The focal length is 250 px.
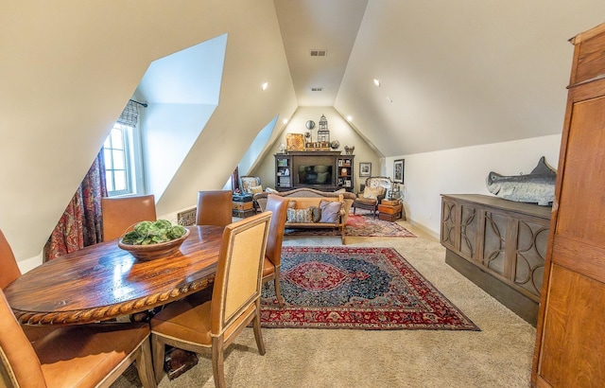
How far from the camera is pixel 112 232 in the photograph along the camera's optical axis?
2.17 meters

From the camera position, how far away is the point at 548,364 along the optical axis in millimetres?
1290

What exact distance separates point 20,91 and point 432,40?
3.35m

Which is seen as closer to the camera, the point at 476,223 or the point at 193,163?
the point at 476,223

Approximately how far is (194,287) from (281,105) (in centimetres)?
542

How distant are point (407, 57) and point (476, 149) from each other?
5.23 feet

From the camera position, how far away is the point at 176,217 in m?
4.41

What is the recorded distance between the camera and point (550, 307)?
128 cm

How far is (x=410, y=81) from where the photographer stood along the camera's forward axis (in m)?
3.46

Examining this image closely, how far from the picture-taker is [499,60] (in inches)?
85.7

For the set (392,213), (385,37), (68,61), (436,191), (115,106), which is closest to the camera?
(68,61)

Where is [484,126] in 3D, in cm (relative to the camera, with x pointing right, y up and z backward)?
(225, 84, -303)

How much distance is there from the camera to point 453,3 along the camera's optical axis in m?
2.08

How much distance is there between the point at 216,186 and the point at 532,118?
518 cm

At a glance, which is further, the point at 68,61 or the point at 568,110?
the point at 68,61

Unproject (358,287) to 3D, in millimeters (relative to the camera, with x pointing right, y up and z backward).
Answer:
(594, -983, -2588)

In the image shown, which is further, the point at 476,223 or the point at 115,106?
the point at 476,223

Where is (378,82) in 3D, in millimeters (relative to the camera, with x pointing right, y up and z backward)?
(1310, 1912, -4219)

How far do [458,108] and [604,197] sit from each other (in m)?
2.47

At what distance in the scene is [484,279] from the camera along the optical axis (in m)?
2.53

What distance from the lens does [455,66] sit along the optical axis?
8.66 ft

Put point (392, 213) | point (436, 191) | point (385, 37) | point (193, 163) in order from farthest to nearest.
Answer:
1. point (392, 213)
2. point (436, 191)
3. point (193, 163)
4. point (385, 37)

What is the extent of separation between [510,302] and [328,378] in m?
1.85
